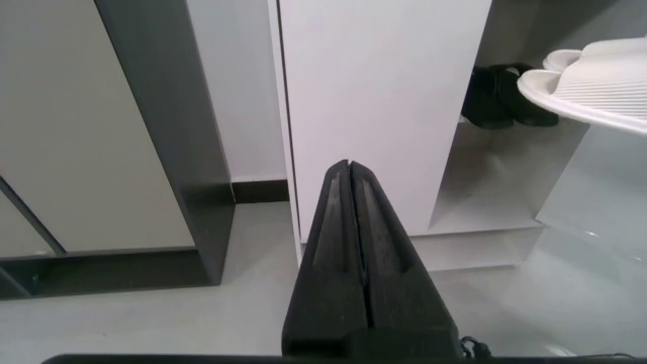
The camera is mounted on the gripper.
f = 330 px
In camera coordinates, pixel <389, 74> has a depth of 386 millimeters.
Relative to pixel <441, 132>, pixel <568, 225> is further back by 113 millimeters.
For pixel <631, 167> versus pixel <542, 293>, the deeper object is pixel <542, 293>.
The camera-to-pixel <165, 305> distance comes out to 625 millimeters.
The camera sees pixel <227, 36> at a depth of 581 millimeters.
